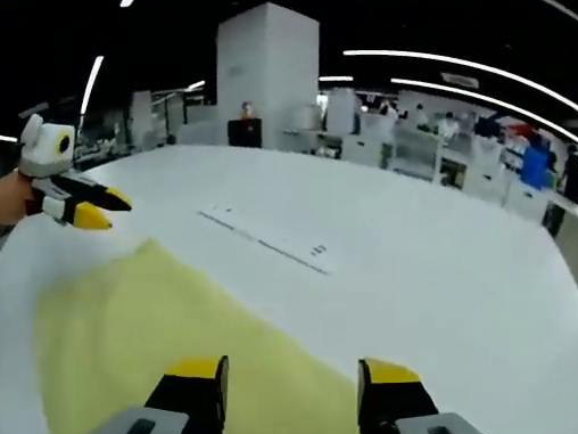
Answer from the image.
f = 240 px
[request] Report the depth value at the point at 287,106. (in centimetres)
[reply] 263.9 centimetres
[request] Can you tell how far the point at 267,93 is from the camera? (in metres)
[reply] 2.423 metres
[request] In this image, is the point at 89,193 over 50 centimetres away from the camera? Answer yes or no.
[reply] no
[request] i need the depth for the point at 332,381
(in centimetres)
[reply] 14.2 centimetres
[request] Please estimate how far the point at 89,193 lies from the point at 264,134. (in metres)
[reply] 2.517 metres
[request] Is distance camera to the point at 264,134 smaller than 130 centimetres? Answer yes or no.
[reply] no
